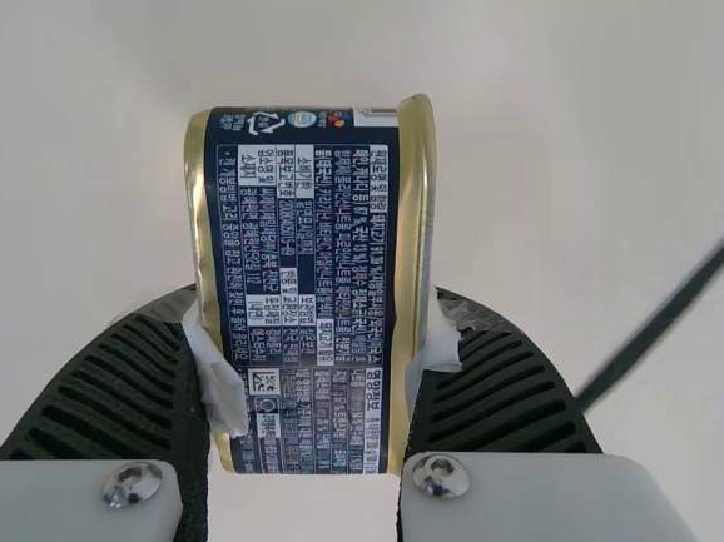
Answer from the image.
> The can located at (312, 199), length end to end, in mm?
79
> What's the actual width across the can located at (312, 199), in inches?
1.8
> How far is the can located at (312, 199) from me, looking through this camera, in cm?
9.2
